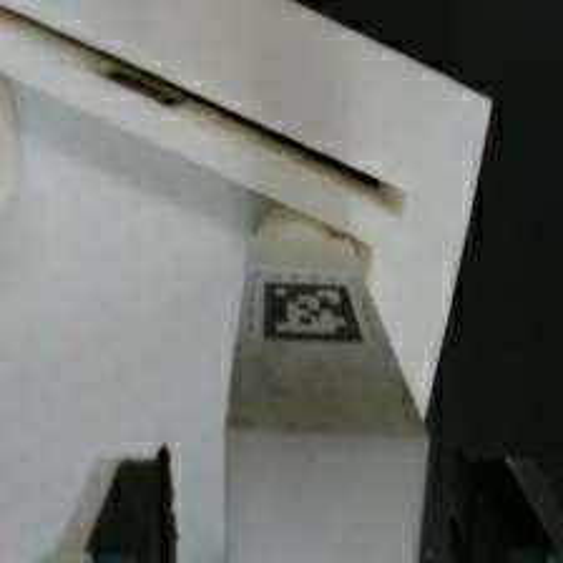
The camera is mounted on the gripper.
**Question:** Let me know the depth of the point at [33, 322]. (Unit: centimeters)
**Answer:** 14.8 centimeters.

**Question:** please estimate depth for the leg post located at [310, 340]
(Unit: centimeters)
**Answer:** Depth: 8.0 centimeters.

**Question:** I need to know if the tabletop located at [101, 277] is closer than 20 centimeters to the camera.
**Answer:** yes

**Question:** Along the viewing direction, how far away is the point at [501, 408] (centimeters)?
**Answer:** Depth: 16.3 centimeters.

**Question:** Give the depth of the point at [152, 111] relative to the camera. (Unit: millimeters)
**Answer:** It's 113 millimeters away.

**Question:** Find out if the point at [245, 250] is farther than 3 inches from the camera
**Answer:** yes

